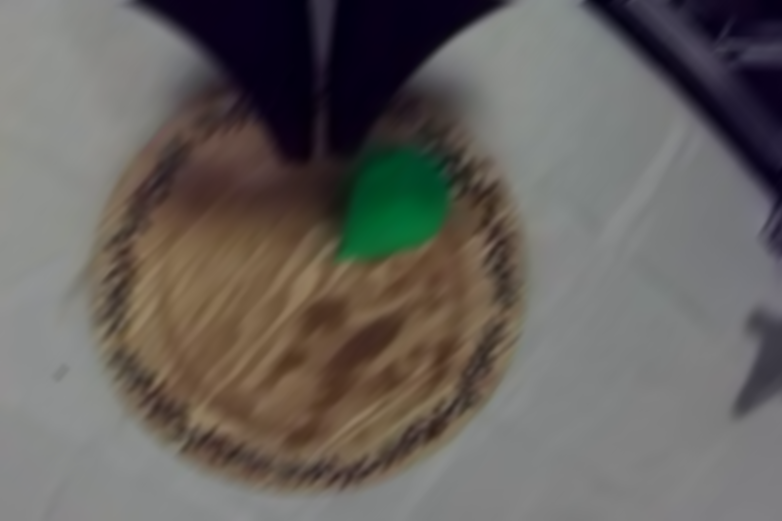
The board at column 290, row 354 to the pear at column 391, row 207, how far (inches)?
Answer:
5.5 inches
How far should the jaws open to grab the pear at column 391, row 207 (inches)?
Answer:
2.3 inches
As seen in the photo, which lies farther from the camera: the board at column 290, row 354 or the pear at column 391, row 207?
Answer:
the board
